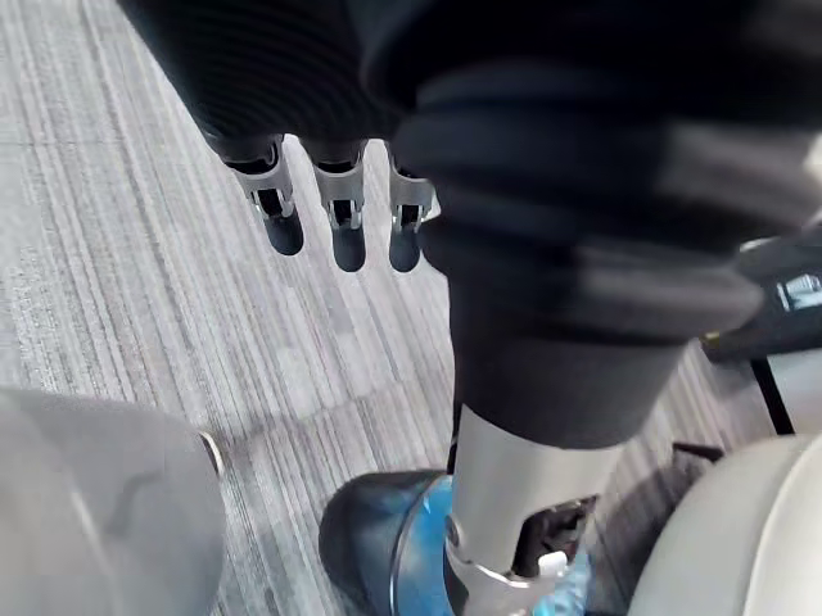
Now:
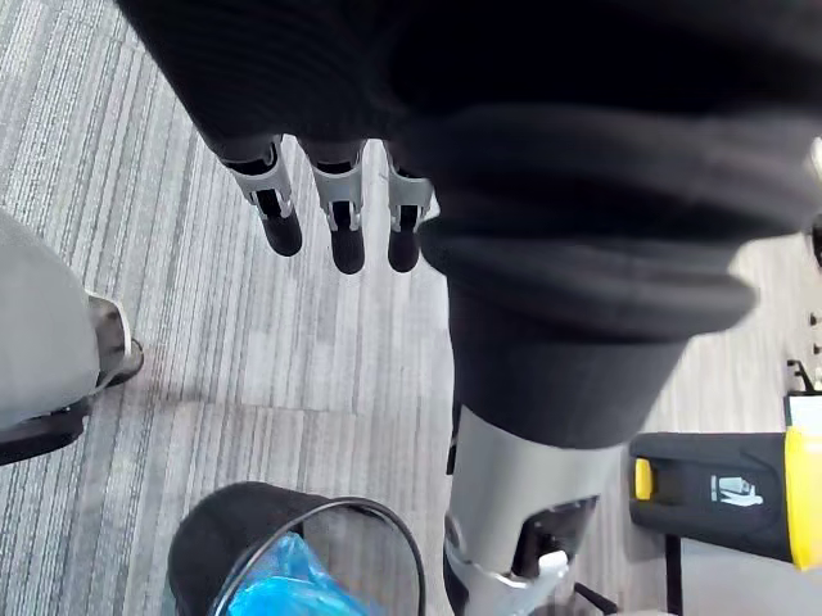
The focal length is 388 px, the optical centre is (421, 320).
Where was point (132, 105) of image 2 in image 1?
[73, 203]
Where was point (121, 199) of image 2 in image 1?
[110, 290]
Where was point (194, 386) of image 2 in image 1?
[252, 422]
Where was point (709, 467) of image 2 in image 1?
[770, 283]
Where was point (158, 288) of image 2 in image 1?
[180, 352]
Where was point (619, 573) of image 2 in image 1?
[714, 415]
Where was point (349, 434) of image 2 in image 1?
[405, 401]
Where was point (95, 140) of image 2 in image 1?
[61, 248]
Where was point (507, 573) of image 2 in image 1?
on the gripper
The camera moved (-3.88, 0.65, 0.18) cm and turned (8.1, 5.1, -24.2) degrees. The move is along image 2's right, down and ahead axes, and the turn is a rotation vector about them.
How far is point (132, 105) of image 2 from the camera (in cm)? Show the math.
Same point in image 1: (73, 203)
Lens distortion: small
With the camera's turn undone = (73, 203) rotated by (-8.1, -5.1, 24.2) degrees = (101, 112)
Shift in x = 101 - 132 = -31 px
Pixels from centre = 101 - 421 = -320 px
Depth = (focal length * move right - pixels from centre * move ahead) / shift = (388 * (-3.88) - (-320) * 0.18) / (-31) = (-1505.44 - (-57.6)) / (-31) = -1447.84 / (-31) = 46.7 cm
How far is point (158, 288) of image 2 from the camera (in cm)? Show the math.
Same point in image 1: (180, 352)
Lens distortion: small
With the camera's turn undone = (180, 352) rotated by (-8.1, -5.1, 24.2) degrees = (126, 293)
Shift in x = 126 - 158 = -32 px
Pixels from centre = 126 - 421 = -295 px
Depth = (focal length * move right - pixels from centre * move ahead) / shift = (388 * (-3.88) - (-295) * 0.18) / (-32) = (-1505.44 - (-53.1)) / (-32) = -1452.34 / (-32) = 45.4 cm
